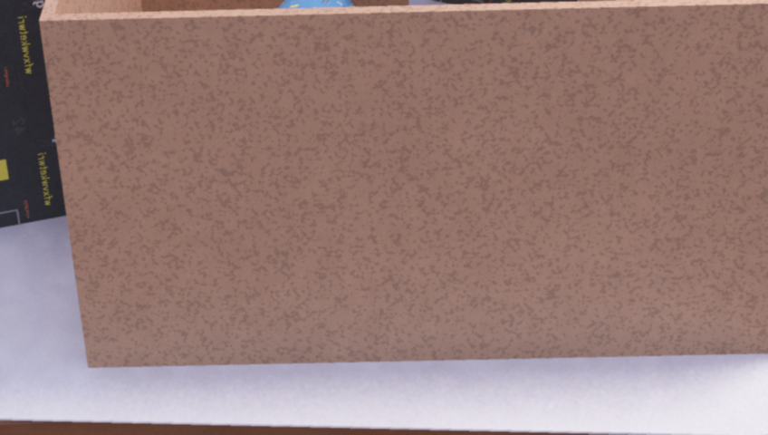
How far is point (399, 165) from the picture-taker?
1031mm

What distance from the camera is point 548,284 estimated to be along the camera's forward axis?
107.4 cm

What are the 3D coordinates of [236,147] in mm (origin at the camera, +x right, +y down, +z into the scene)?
(-77, -37, 1025)

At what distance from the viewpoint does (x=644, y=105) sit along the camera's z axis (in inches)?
39.80

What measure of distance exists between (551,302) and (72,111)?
0.280 metres

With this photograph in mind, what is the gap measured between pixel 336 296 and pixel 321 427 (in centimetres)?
7.2

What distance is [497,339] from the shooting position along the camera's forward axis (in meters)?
1.095

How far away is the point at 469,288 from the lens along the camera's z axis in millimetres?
1076

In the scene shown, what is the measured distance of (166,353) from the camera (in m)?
1.101

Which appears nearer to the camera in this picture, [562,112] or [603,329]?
[562,112]

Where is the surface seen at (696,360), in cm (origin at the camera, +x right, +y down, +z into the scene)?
(17.4, 7.9, 109.7)

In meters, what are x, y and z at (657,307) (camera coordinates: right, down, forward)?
(0.150, 0.050, 1.083)

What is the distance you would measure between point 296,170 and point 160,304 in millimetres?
116

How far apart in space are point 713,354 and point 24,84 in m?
0.435

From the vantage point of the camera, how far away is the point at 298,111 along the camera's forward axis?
1013 mm

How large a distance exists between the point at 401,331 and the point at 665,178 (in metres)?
0.171

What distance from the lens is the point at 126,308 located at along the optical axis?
108.3cm

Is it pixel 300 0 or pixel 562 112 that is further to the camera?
pixel 300 0

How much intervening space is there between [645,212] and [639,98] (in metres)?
0.071

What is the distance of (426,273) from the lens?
1070mm

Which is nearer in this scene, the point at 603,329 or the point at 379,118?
the point at 379,118
